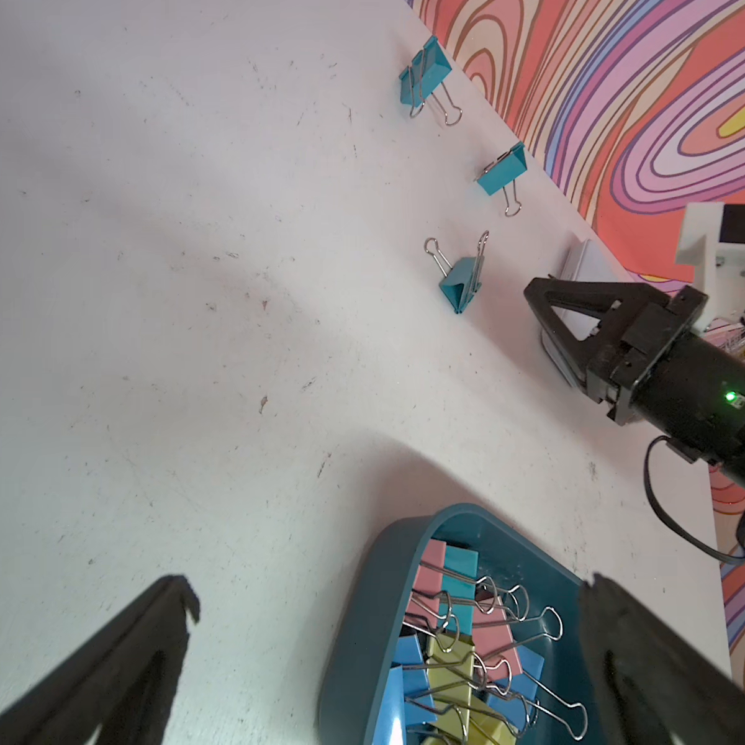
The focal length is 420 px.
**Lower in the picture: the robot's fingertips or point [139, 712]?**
point [139, 712]

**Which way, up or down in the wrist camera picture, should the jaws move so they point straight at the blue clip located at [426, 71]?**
up

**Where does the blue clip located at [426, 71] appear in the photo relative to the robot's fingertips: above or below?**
above

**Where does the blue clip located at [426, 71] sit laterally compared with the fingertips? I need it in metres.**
right: 0.044 m

